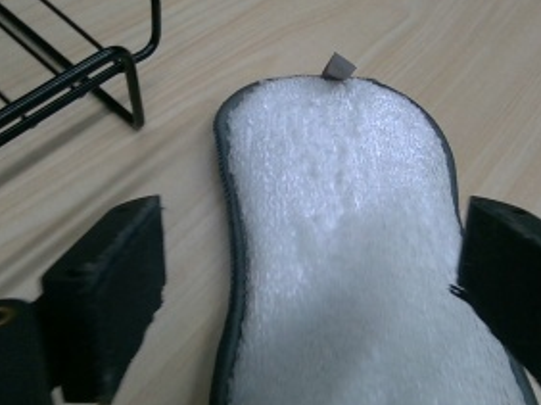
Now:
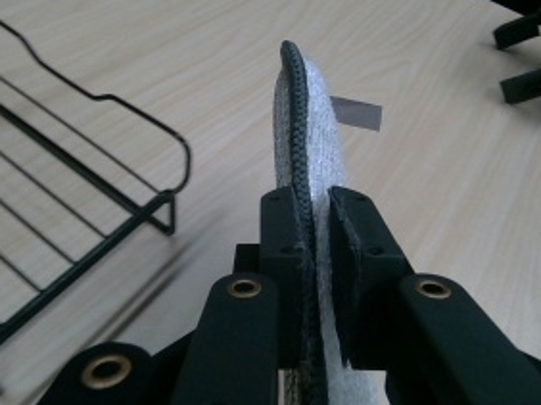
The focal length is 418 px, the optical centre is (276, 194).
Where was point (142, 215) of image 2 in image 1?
[77, 80]
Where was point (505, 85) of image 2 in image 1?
out of view
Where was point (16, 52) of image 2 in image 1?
out of view
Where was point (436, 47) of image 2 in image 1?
out of view
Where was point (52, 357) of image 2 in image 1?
out of view
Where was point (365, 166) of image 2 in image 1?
[421, 59]
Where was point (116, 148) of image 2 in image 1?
[79, 14]
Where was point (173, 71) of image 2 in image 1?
out of view
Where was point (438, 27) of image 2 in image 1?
out of view
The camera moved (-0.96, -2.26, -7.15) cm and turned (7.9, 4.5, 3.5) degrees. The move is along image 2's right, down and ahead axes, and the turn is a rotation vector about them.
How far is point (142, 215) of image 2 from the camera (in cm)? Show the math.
In image 1: (77, 80)
Lens distortion: small
Without the rotation = (77, 80) rotated by (-7.9, -4.5, -3.5) degrees = (36, 150)
Parallax in x = 36 - 142 = -106 px
Pixels from centre = 36 - 276 = -240 px
Depth = (focal length * move right - pixels from centre * move ahead) / parallax = (418 * (-0.96) - (-240) * (-7.15)) / (-106) = (-401.28 - 1716) / (-106) = -2117.28 / (-106) = 20.0 cm
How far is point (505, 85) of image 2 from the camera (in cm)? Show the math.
In image 1: out of view, so can't triangulate
Depth by eye ~ 36.8 cm
